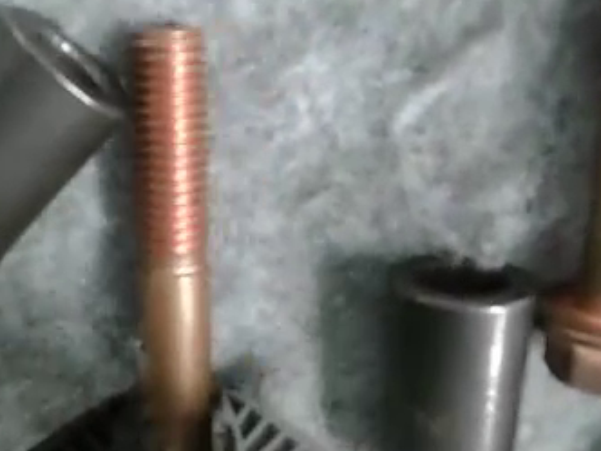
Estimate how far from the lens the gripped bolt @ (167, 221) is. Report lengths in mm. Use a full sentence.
The gripped bolt @ (167, 221) appears at a camera distance of 99 millimetres.

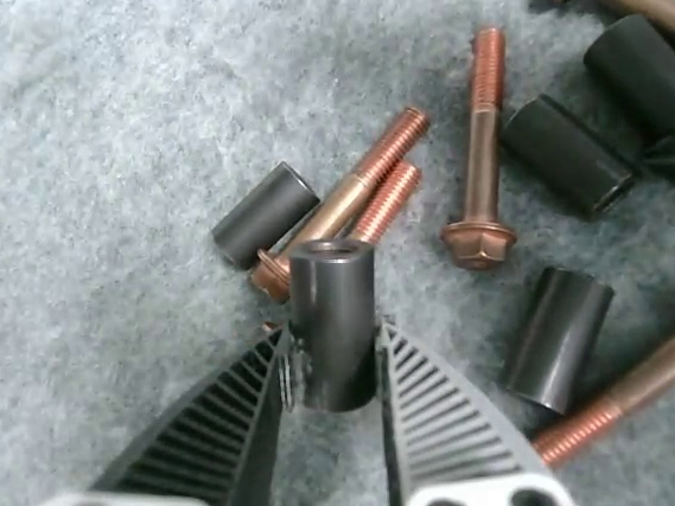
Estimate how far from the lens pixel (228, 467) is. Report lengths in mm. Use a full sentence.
Pixel (228, 467) appears at a camera distance of 88 millimetres.

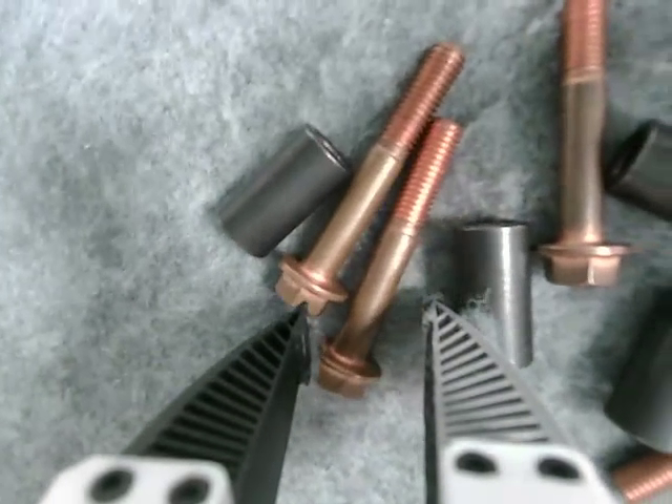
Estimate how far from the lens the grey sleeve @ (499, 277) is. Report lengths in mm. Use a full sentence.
The grey sleeve @ (499, 277) appears at a camera distance of 108 millimetres.

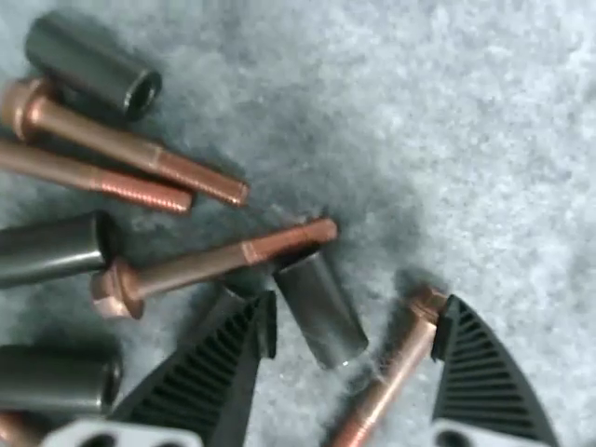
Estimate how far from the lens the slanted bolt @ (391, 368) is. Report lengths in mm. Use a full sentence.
The slanted bolt @ (391, 368) appears at a camera distance of 132 millimetres.

